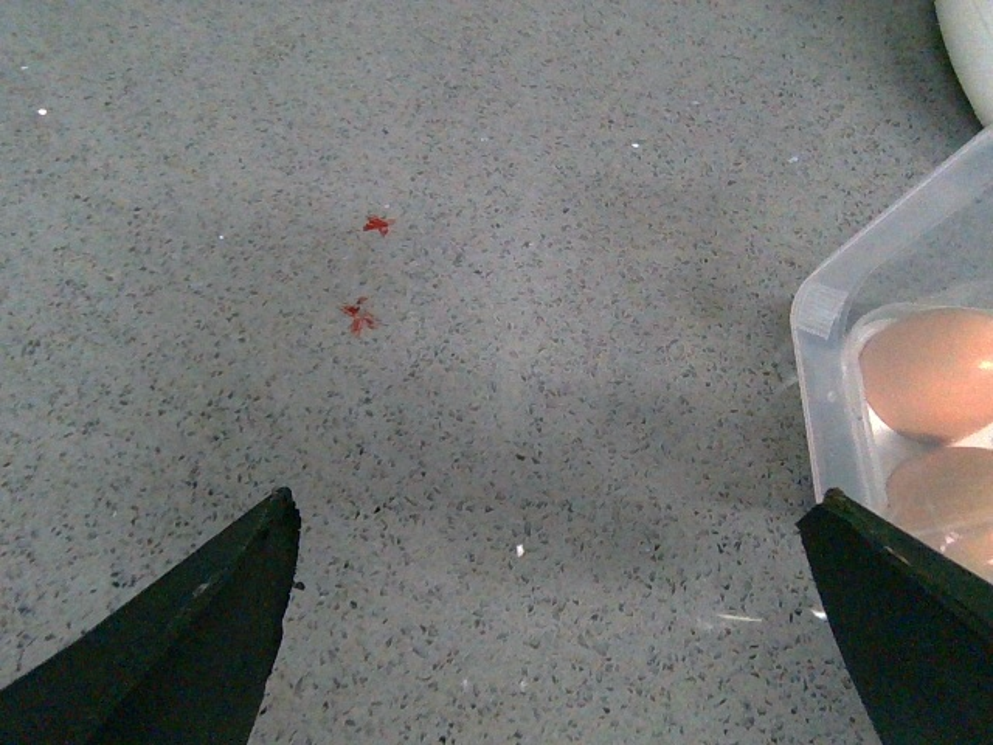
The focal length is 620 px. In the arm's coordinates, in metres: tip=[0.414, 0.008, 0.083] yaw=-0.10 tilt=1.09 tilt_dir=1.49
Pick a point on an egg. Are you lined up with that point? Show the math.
Egg: at (925, 365)
Going straight down, the gripper lands at: (528, 638)
Offset right in the image ≈ 0.118 m
Offset up in the image ≈ 0.068 m
Image right, in the arm's axes = (cos(yaw), sin(yaw)) = (cos(-0.10), sin(-0.10)) = (0.995, -0.100)
Image up, in the arm's axes = (-sin(yaw), cos(yaw)) = (0.100, 0.995)
Move = offset right · image right + offset up · image up = 0.118 · (0.995, -0.100) + 0.068 · (0.100, 0.995) = (0.124, 0.056) m
New position = tip + move = (0.414, 0.008) + (0.124, 0.056) = (0.538, 0.064) m
Distance to move = √(0.124² + 0.056²) = 0.136 m
Lined up (within 0.02 m)? 0.136 ≥ 0.02, so no
